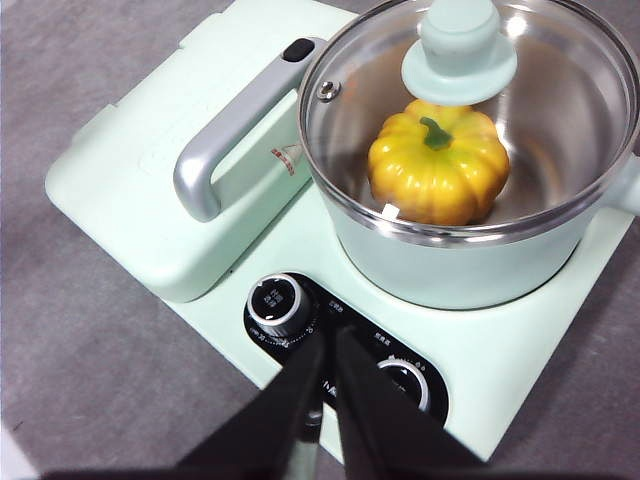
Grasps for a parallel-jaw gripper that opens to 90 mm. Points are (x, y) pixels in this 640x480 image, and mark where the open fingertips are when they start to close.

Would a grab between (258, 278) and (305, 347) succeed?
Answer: Yes

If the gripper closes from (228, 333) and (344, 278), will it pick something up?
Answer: No

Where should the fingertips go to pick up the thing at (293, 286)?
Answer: [[250, 278], [319, 343]]

